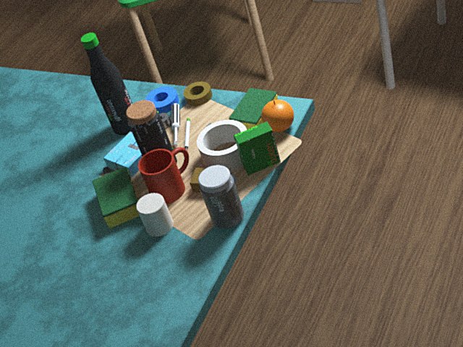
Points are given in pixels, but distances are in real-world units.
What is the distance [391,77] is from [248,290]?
898mm

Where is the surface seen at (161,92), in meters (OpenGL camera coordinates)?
(-0.151, 0.177, -1.690)

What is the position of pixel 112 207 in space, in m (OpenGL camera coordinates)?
(-0.220, -0.063, -1.437)

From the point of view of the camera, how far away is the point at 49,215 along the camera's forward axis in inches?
59.89

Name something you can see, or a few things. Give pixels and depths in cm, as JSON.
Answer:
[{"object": "sponge", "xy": [252, 107], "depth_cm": 157.0}]

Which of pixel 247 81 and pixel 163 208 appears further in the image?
pixel 247 81

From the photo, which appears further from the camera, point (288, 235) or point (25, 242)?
point (288, 235)

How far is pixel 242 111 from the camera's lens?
61.72 inches

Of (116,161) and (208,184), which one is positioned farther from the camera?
(116,161)

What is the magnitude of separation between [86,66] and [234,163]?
1788mm

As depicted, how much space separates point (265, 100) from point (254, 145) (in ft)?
0.59

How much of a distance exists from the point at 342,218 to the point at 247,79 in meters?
0.78

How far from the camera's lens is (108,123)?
1687mm

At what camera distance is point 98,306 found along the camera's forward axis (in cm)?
132.6

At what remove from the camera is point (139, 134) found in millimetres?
1447

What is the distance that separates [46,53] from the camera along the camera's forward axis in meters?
3.26

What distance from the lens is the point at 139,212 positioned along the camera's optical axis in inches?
54.19

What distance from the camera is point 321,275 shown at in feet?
6.90
